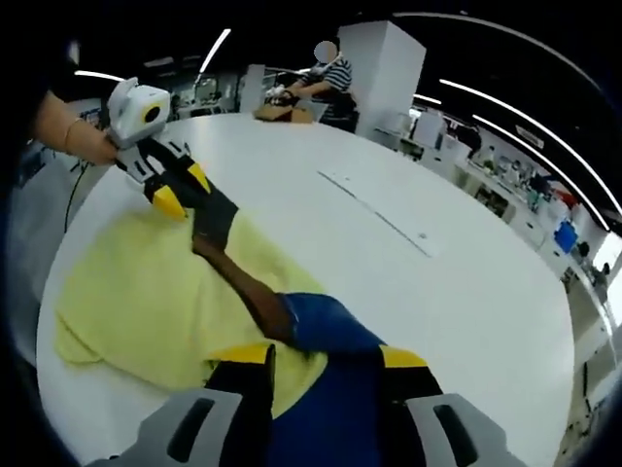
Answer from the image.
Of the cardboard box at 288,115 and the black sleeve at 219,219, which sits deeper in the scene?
cardboard box
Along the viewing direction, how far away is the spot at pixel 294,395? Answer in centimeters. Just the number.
10.3
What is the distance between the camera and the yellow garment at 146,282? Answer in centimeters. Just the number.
14.5
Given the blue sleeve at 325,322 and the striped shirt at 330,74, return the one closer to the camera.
blue sleeve
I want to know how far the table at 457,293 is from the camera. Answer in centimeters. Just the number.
22.2
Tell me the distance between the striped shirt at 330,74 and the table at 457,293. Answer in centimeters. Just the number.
155.4
